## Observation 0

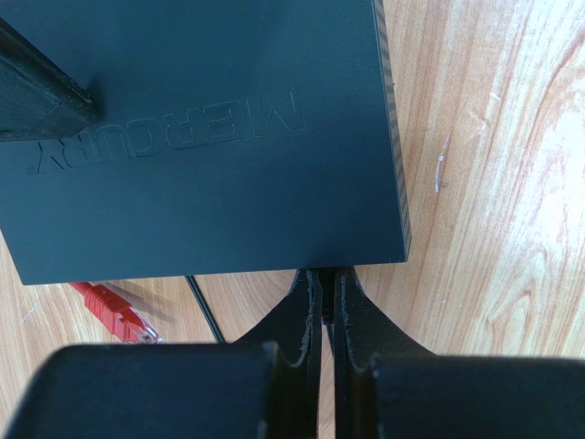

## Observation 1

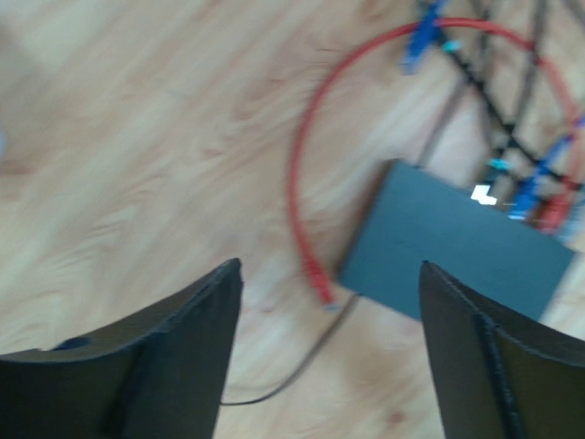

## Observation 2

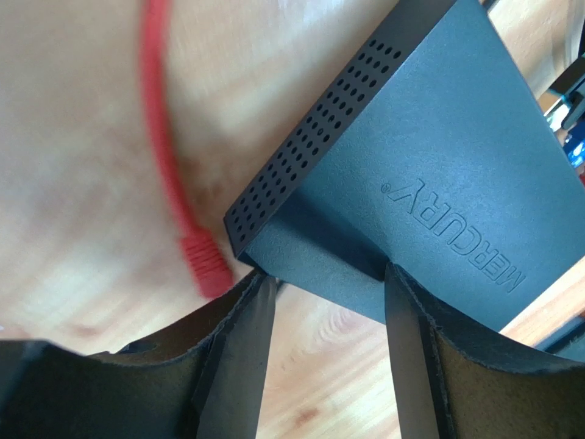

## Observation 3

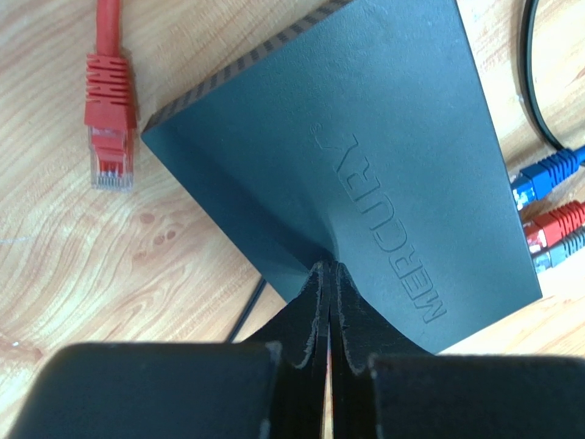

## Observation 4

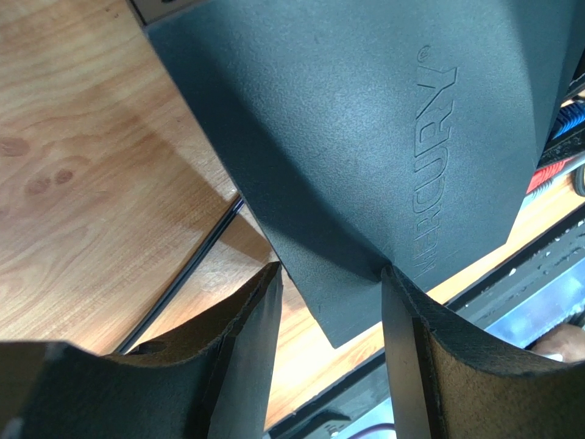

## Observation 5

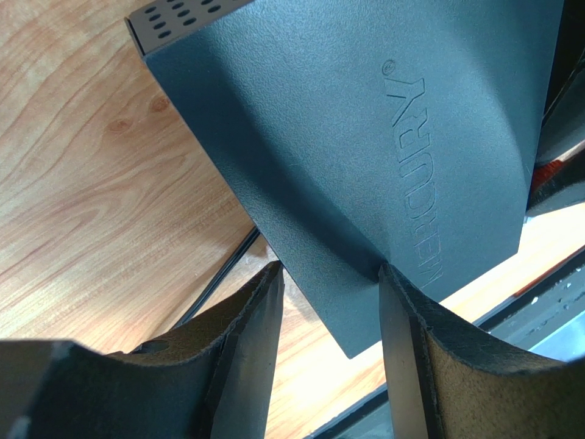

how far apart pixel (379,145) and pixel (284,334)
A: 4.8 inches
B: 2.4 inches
A: 4.8 inches
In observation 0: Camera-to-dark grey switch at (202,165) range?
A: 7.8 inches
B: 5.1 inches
B: 5.1 inches
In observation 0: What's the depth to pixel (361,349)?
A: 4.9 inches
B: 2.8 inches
B: 2.8 inches
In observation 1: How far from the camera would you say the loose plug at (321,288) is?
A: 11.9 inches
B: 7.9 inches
A: 11.9 inches
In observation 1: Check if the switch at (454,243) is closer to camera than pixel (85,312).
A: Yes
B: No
A: Yes
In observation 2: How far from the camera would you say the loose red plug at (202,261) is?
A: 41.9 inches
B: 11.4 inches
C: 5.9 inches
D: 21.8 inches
C: 5.9 inches
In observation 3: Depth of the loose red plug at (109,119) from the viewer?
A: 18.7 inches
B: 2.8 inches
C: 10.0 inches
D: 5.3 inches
D: 5.3 inches
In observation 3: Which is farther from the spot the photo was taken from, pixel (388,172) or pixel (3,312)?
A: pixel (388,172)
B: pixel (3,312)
B: pixel (3,312)
